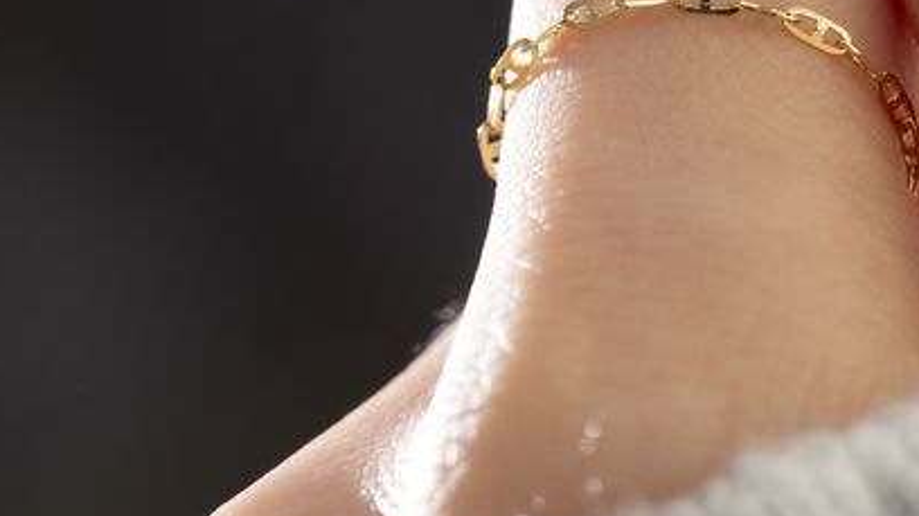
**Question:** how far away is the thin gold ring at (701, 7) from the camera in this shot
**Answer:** 5.4 in

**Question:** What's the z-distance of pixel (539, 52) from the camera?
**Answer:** 5.4 in

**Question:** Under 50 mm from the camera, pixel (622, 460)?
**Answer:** no

